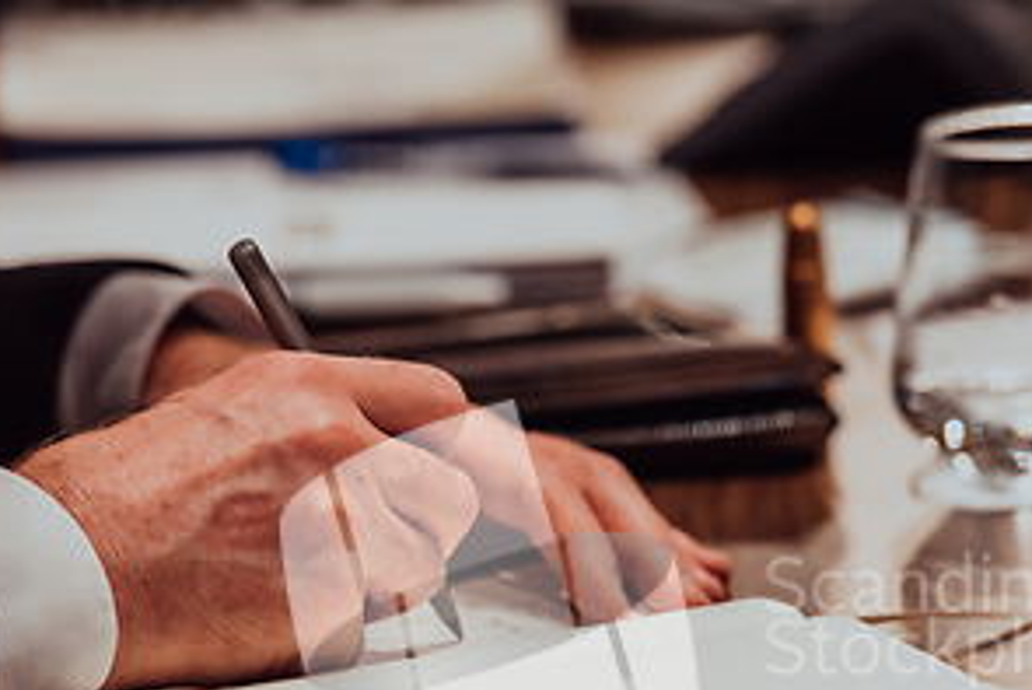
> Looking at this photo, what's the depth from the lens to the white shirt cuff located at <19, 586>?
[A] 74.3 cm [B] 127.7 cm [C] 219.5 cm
A
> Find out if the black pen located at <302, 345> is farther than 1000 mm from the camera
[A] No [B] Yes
A
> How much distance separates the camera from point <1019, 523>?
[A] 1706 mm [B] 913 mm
B
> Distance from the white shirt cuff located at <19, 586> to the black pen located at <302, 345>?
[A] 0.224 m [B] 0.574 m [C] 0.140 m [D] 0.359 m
C
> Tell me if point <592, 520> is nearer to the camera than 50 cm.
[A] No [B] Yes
A
